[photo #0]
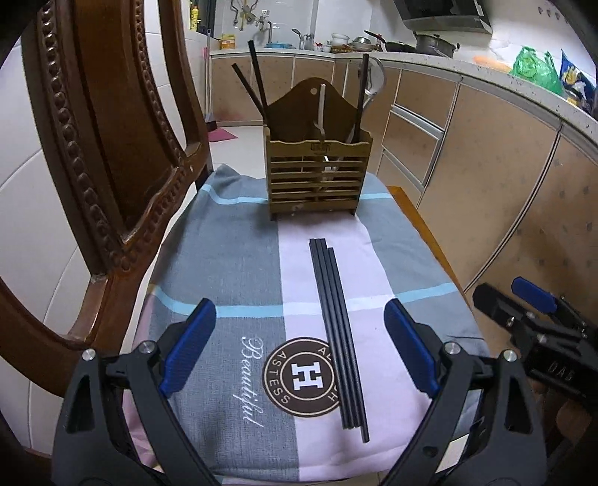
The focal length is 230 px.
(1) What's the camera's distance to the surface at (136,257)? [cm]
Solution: It's about 17.4 centimetres away.
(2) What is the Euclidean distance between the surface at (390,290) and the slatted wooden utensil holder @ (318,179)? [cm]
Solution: My estimate is 17.7 centimetres.
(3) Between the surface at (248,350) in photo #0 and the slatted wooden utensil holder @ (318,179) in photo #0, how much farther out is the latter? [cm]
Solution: 11.1 centimetres farther.
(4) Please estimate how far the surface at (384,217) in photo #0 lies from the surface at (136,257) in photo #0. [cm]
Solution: The distance is about 34.8 centimetres.
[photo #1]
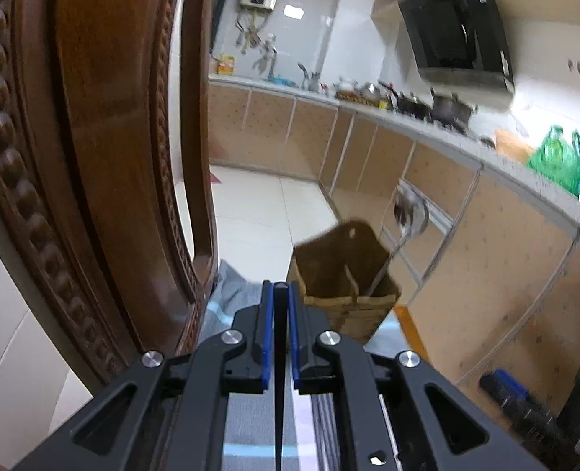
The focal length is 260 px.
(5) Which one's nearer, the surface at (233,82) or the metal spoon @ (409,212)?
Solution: The metal spoon @ (409,212).
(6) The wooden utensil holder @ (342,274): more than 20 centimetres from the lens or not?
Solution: yes
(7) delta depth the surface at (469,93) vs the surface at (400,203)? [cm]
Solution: Roughly 79.6 centimetres farther from the camera.
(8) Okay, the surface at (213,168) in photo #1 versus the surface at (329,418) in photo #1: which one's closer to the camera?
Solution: The surface at (329,418) in photo #1, it seems.
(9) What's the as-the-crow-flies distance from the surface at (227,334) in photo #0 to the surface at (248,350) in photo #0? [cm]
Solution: Roughly 2.9 centimetres.
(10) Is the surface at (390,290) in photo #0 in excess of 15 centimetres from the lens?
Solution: yes
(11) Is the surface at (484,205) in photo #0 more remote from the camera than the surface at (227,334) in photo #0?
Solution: yes
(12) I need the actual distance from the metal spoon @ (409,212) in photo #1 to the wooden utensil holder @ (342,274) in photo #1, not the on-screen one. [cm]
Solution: About 13.2 centimetres apart.
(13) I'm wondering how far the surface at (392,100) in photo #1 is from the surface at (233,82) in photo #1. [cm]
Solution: Around 127.9 centimetres.
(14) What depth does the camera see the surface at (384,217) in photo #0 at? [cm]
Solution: 36.0 centimetres.
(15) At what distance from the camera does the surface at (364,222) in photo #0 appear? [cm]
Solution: That's 35.1 centimetres.
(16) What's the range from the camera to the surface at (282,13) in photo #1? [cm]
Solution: Looks like 180.7 centimetres.
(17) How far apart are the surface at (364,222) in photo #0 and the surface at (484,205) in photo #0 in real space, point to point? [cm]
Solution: roughly 47.0 centimetres
